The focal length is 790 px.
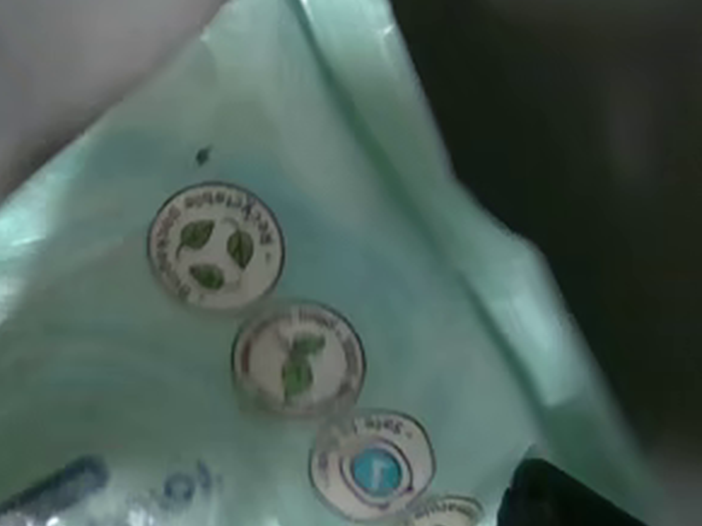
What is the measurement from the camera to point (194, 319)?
0.318 ft

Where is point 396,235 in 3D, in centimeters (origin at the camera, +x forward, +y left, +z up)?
(10.1, -0.5, 0.4)

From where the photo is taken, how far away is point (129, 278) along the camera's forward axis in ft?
0.32

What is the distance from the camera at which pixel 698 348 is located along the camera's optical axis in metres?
0.11

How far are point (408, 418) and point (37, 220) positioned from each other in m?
0.05

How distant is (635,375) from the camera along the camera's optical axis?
0.11 meters

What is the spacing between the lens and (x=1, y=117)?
0.11 meters

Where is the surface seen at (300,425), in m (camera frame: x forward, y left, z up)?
(0.100, 0.007, -0.020)

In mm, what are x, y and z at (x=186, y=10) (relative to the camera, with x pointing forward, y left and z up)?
(101, 22, 33)

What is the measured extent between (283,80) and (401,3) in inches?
0.69

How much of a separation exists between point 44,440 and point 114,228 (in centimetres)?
2.9

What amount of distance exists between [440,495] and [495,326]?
0.074ft

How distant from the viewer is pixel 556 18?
9.9 cm

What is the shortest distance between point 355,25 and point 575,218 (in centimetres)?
3.8

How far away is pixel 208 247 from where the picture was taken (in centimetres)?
9.6

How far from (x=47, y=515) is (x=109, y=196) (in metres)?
0.04

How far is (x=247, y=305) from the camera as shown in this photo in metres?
0.10

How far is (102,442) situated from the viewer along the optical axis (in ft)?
0.32
